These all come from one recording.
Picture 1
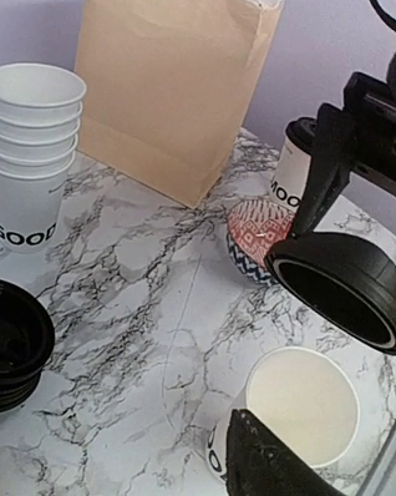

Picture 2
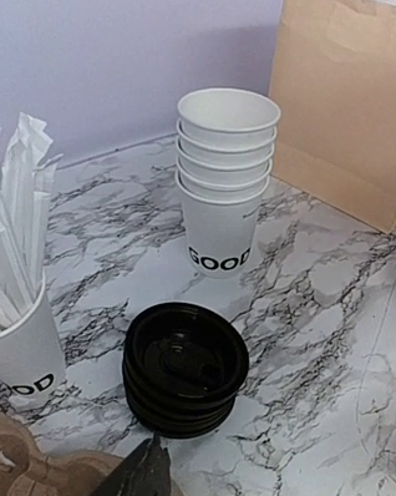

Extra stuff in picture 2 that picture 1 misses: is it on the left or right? left
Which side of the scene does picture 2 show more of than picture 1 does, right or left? left
